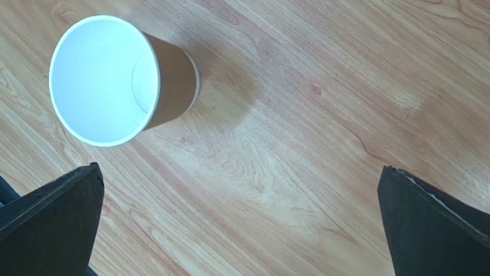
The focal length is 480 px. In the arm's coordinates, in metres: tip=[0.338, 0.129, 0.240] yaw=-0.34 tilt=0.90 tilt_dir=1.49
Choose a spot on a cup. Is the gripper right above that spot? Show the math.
Cup: at (123, 76)
Where the gripper would land: (336, 137)
Gap right in the picture ≈ -0.169 m
Gap up in the picture ≈ 0.049 m
Picture right, in the arm's axes = (cos(yaw), sin(yaw)) = (cos(-0.34), sin(-0.34)) = (0.943, -0.333)
Picture up, in the arm's axes = (-sin(yaw), cos(yaw)) = (0.333, 0.943)
Move = gap right × picture right + gap up × picture up = -0.169 × (0.943, -0.333) + 0.049 × (0.333, 0.943) = (-0.143, 0.102) m
New position = tip + move = (0.338, 0.129) + (-0.143, 0.102) = (0.195, 0.231) m
Distance to move = √((-0.143)² + 0.102²) = 0.176 m
Lined up (within 0.02 m)? 0.176 ≥ 0.02, so no
